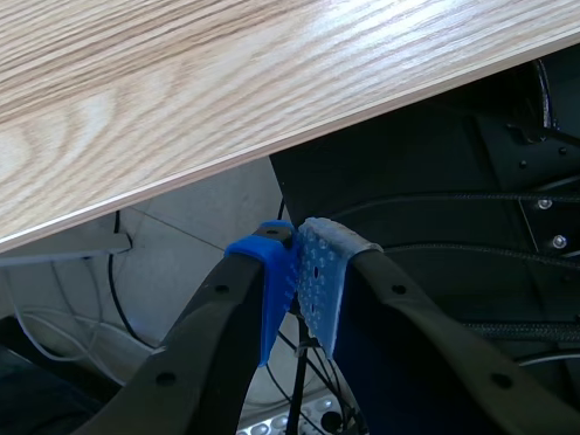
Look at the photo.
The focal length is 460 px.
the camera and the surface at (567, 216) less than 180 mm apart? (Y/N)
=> N.
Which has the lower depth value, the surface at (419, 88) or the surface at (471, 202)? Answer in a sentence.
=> Between the surface at (419, 88) and the surface at (471, 202), the one that comes first in depth is the surface at (419, 88).
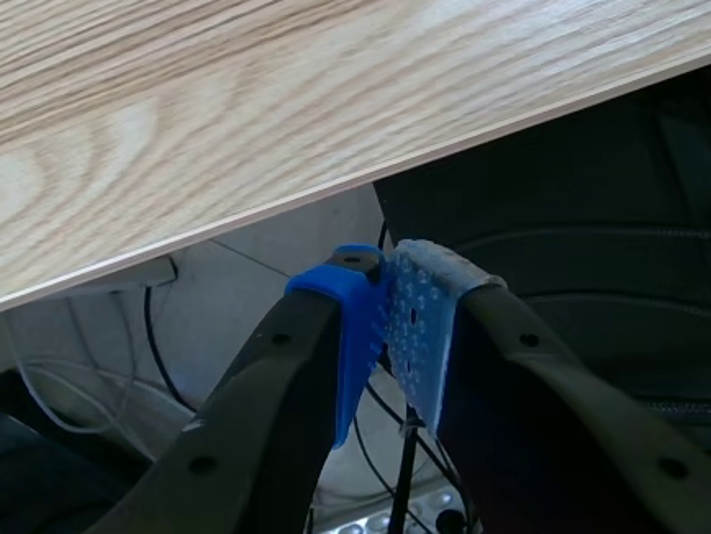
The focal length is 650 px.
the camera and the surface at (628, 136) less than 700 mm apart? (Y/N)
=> Y.
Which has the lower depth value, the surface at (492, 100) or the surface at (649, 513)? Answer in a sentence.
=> Between the surface at (492, 100) and the surface at (649, 513), the one that comes first in depth is the surface at (649, 513).
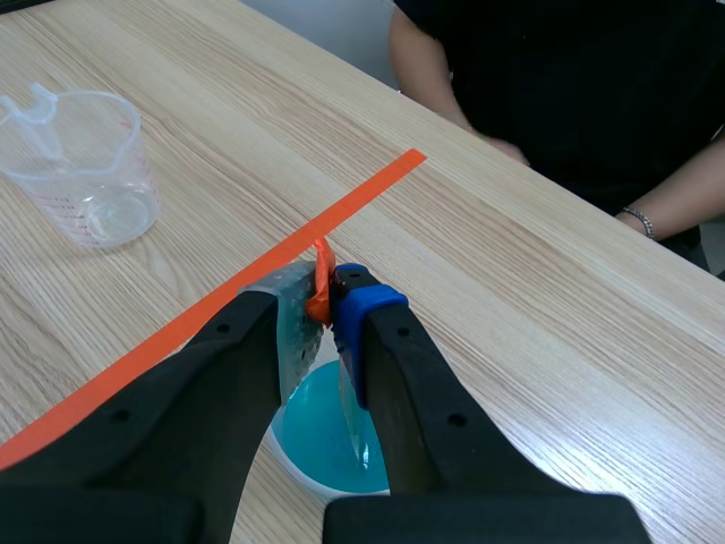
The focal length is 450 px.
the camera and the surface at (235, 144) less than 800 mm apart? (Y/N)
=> Y.
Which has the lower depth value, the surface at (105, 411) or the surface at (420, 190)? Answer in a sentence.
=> Between the surface at (105, 411) and the surface at (420, 190), the one that comes first in depth is the surface at (105, 411).
